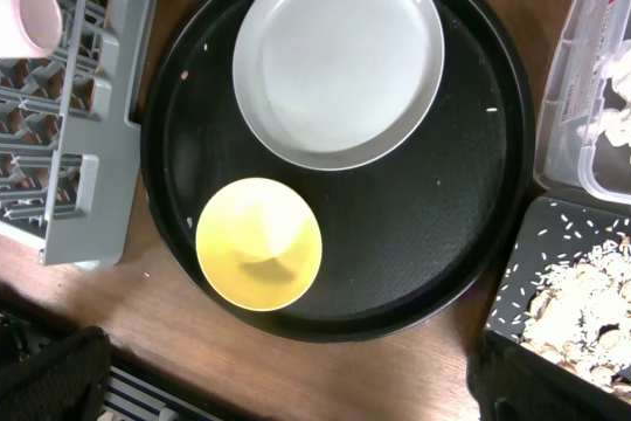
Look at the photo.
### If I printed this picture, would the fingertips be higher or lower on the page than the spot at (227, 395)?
Higher

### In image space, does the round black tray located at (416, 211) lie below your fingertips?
No

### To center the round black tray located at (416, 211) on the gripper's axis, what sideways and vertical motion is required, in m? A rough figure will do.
Right by 0.12 meters; down by 0.07 meters

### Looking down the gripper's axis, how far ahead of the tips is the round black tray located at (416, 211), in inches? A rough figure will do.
10 inches

